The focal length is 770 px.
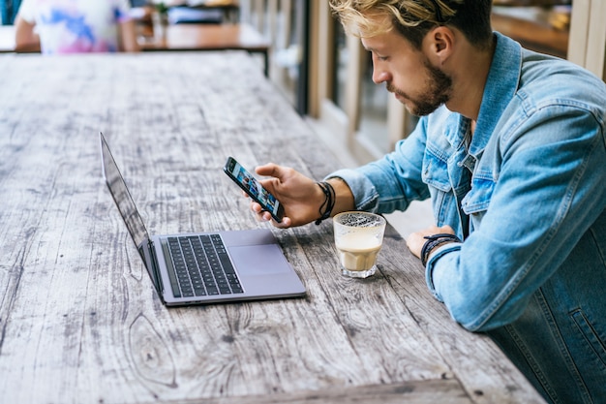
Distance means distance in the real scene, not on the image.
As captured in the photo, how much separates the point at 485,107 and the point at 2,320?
885 mm

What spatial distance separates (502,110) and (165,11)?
3599 mm

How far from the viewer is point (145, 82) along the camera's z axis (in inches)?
121

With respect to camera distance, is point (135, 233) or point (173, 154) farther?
point (173, 154)

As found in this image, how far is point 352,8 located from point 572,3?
4.63 feet

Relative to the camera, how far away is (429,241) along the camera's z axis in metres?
1.40

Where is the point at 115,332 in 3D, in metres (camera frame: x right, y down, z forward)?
(-0.28, 0.20, 1.17)

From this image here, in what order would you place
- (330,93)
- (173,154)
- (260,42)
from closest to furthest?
(173,154) → (260,42) → (330,93)

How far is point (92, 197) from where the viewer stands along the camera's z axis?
1826 mm

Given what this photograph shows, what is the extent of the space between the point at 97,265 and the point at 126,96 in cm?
151

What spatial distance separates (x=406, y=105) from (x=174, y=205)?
24.3 inches

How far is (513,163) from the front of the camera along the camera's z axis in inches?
47.1

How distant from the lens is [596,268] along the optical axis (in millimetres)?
1345

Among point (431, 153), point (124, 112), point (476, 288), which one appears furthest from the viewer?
point (124, 112)

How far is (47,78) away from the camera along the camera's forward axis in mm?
3080

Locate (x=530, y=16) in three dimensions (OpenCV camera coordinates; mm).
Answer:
(891, -726, 3027)

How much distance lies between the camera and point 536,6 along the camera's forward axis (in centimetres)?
299

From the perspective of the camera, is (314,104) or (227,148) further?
(314,104)

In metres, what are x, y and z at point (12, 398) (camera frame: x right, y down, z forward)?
(-0.38, 0.26, 1.00)

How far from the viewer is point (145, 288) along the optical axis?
133 cm

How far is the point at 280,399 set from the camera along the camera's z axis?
100 cm

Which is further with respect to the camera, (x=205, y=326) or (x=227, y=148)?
(x=227, y=148)

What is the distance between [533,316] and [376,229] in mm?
319
